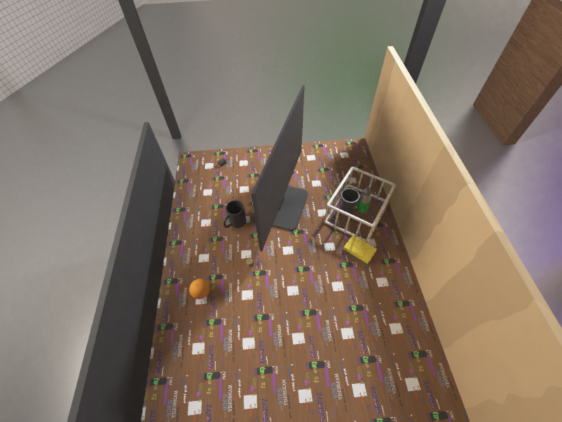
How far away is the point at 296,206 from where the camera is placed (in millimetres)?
1316

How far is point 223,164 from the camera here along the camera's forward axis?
146.5 centimetres

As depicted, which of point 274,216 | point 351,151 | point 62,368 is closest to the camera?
point 274,216

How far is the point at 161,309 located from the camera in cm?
107.9

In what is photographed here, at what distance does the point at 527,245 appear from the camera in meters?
2.095

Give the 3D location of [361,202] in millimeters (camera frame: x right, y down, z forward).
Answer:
(322, -32, 1242)

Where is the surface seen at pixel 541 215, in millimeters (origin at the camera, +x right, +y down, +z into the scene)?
(1881, 33, 2235)

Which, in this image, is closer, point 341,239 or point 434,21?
point 341,239

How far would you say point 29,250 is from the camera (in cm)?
214.5

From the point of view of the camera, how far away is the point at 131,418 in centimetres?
101.3

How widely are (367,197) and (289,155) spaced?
0.346m

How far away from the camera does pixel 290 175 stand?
1.294m

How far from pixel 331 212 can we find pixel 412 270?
0.376m

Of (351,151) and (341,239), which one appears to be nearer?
(341,239)

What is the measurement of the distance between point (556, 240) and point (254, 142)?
2343 mm

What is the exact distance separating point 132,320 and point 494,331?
3.560ft

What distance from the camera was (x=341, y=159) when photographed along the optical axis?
4.876ft

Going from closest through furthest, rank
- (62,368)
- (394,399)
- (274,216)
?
1. (394,399)
2. (274,216)
3. (62,368)

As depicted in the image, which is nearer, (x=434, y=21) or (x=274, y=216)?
(x=274, y=216)

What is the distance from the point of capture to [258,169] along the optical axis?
145.6 cm

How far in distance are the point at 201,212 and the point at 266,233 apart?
0.358 m

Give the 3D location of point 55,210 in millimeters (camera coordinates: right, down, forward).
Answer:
(-1702, -3, 2343)

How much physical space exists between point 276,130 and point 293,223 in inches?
68.90
